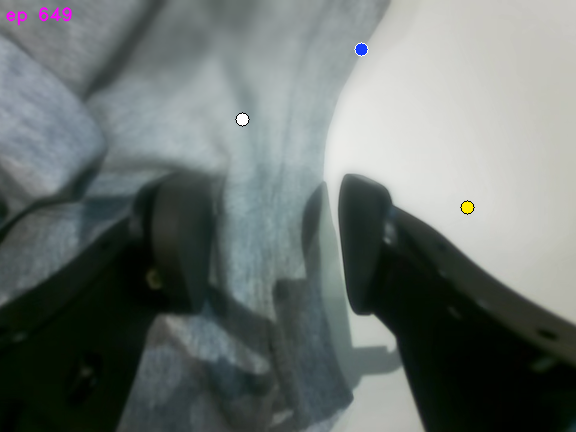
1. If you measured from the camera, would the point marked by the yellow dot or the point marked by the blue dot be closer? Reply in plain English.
The point marked by the blue dot, by the look of it.
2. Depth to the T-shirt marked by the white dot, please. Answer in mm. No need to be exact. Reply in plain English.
I'd estimate 107 millimetres.
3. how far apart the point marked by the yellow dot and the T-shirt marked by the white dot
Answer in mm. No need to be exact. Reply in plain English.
Around 110 millimetres, point to point.
